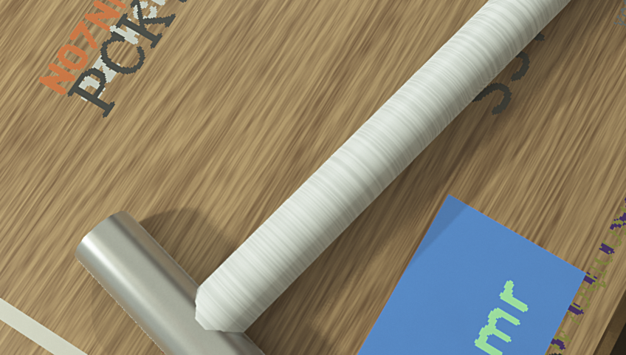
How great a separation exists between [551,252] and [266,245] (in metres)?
0.12

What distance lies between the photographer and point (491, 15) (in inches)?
11.29

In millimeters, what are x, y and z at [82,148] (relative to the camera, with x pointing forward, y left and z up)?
(301, 99, 13)

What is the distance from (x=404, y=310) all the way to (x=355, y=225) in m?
0.04

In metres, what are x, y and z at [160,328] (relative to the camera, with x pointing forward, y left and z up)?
(0.260, 0.057, -0.056)

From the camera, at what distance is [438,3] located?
314 mm

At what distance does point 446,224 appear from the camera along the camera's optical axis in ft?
0.96

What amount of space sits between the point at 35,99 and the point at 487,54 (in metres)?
0.19

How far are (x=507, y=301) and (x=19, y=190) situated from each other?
209 millimetres

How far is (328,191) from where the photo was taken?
0.27 metres

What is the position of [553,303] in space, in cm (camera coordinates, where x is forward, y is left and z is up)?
(28.5, -9.8, -5.1)

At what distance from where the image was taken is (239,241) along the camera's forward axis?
29.2 centimetres

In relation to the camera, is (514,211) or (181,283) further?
(514,211)

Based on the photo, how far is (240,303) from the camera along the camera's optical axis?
0.26 metres

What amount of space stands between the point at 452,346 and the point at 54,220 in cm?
17.3

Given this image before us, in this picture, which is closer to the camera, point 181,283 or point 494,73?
point 181,283

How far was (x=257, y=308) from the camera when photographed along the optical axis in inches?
10.49

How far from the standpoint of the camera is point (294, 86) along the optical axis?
30.6cm

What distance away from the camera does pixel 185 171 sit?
0.30 metres

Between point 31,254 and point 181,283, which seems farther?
point 31,254

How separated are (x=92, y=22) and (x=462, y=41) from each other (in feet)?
0.53
